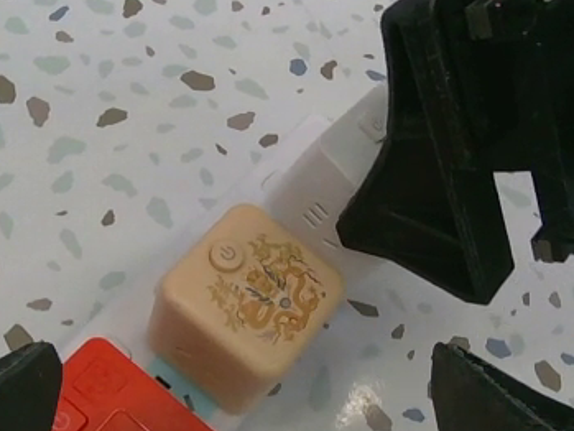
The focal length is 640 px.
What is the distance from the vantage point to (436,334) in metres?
0.353

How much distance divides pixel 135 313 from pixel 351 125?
0.132 meters

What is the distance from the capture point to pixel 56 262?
12.36 inches

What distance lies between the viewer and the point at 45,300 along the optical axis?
302 mm

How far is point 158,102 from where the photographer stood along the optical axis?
1.262ft

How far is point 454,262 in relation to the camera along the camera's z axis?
0.226 metres

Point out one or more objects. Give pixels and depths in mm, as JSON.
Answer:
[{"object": "beige cube", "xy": [247, 303], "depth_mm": 232}]

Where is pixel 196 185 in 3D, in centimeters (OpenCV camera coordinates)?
(-5.1, -1.7, 36.1)

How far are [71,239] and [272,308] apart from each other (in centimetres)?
13.8

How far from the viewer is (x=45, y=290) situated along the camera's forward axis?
30.5 cm

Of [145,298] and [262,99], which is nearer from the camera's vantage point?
[145,298]

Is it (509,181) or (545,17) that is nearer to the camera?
(545,17)

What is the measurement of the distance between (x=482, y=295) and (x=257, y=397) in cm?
8.9

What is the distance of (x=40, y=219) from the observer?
12.73 inches

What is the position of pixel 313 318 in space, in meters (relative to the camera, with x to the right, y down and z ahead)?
(0.010, 0.038, 0.236)

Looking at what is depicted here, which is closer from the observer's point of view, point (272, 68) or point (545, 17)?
point (545, 17)

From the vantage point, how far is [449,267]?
228 millimetres

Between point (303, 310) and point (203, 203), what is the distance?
0.137 metres
